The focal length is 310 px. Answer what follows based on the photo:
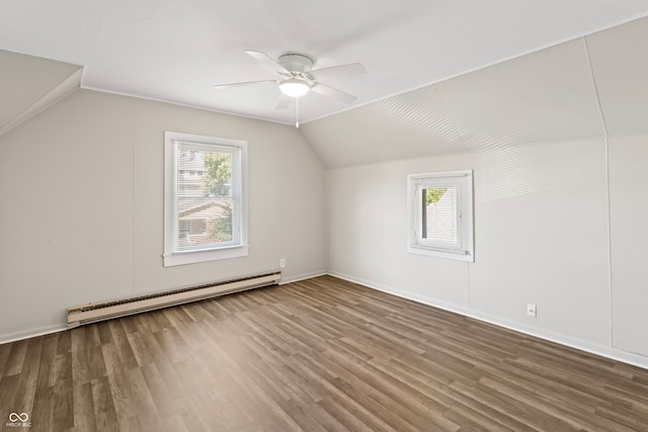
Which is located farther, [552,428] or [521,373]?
[521,373]

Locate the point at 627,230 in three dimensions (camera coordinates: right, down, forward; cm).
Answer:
(263, 12, 268)

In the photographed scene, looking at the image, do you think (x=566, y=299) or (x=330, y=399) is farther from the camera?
(x=566, y=299)

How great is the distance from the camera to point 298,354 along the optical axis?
9.25 feet

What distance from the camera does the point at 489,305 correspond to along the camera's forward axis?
11.6 ft

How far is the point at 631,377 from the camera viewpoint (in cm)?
243

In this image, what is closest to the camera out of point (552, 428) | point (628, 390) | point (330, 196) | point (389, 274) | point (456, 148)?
point (552, 428)

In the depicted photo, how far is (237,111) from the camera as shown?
4.36 m

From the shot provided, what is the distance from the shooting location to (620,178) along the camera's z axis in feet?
8.90

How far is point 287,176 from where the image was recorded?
516 cm

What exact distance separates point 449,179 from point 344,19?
8.28 feet

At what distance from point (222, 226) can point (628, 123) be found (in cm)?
456

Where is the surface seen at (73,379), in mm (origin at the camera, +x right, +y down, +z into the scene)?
(-1945, 1273, 2396)

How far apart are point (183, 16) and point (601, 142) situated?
3569 millimetres

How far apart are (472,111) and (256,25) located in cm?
229

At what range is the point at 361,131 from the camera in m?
4.38

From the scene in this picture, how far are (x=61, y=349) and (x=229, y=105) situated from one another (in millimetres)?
3185

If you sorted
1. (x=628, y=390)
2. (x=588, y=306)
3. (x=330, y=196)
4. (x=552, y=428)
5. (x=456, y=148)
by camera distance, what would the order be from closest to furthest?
(x=552, y=428)
(x=628, y=390)
(x=588, y=306)
(x=456, y=148)
(x=330, y=196)

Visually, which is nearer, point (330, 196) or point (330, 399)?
point (330, 399)

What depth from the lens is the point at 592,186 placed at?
2846mm

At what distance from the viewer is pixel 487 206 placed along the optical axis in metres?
3.57

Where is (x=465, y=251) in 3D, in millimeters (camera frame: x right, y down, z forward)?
(1730, 434, 3781)

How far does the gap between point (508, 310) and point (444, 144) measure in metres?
2.03
